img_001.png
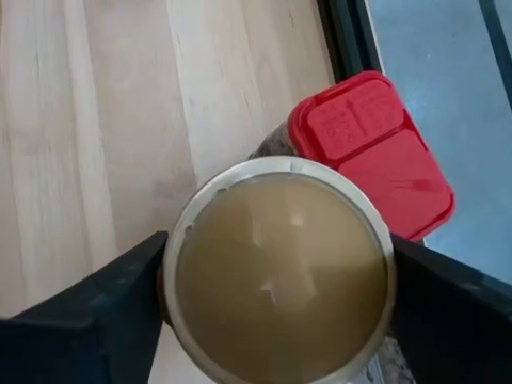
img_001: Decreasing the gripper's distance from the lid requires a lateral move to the left.
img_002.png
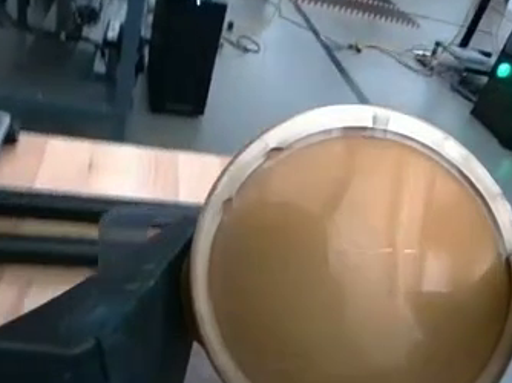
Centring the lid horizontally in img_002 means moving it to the left.
